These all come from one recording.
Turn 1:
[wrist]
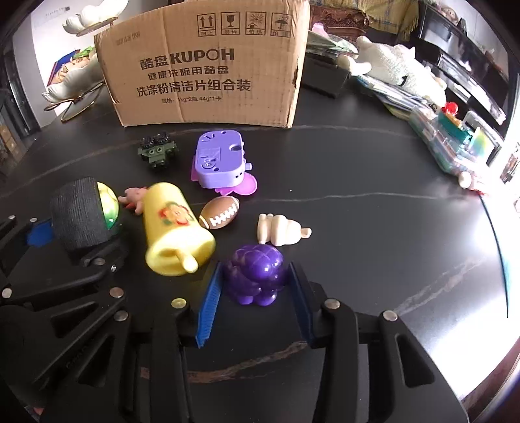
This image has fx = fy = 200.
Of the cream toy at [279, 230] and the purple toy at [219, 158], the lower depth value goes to the cream toy.
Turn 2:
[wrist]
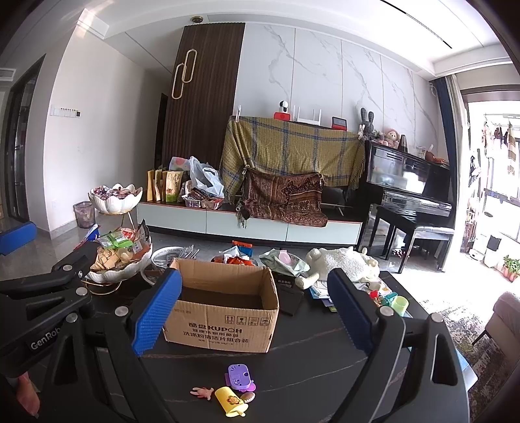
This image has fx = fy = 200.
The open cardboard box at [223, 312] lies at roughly 0.322 meters from the camera.
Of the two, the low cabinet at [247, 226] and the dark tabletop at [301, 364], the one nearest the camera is the dark tabletop.
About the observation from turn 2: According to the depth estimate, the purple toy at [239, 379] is 0.277 meters from the camera.
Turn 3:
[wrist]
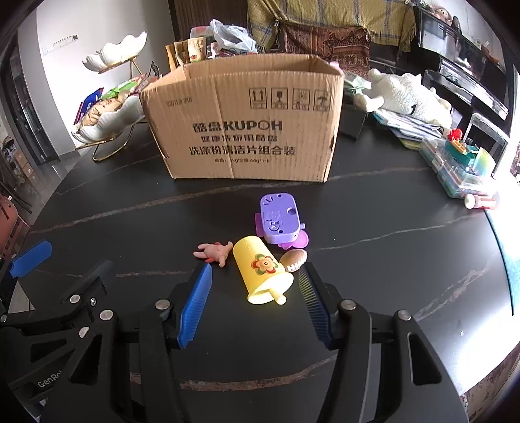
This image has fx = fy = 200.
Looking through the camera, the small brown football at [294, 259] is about 0.186 meters away.
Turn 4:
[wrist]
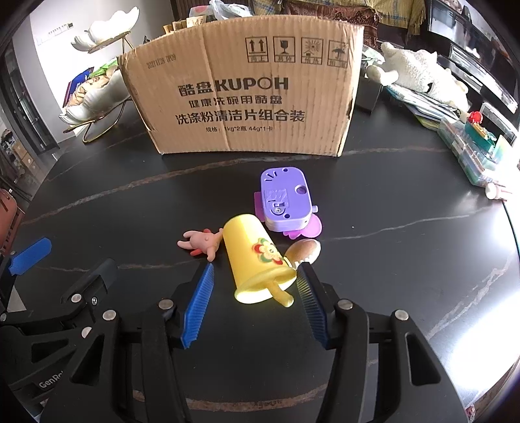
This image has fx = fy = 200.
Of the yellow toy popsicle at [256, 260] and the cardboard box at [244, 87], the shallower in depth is the yellow toy popsicle.
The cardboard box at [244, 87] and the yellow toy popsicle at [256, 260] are 0.148 meters apart.
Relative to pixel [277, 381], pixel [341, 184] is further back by 0.090 meters.
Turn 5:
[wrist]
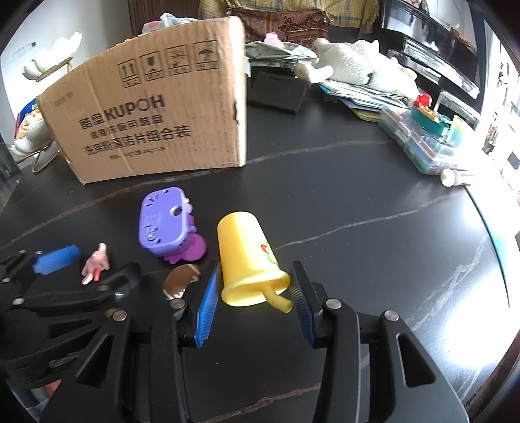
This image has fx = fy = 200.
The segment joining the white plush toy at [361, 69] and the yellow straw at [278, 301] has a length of 0.449 meters.
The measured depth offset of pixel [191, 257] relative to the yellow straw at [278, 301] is 0.052 meters.
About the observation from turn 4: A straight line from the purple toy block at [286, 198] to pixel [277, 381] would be 0.142 meters long.
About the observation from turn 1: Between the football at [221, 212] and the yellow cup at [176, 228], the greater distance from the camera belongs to the football.
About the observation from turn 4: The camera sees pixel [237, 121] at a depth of 0.192 meters.
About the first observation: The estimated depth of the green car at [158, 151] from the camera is 0.164 meters.
